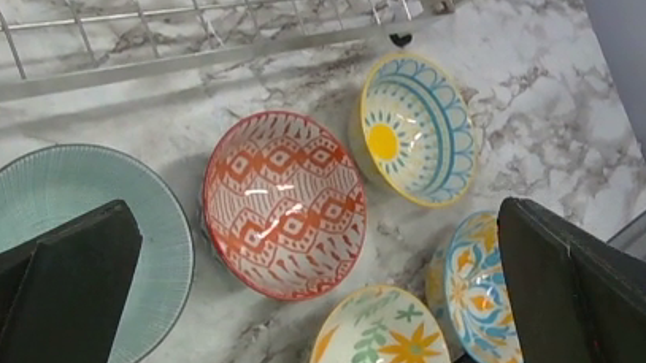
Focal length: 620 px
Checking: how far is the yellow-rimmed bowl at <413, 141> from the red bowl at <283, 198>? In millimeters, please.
I'd say 145 millimeters.
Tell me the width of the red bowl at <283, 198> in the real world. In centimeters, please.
Around 10.6 centimeters across.
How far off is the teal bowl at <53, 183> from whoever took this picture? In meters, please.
0.317 meters or so.
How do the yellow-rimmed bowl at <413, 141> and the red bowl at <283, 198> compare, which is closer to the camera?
Should be the red bowl.
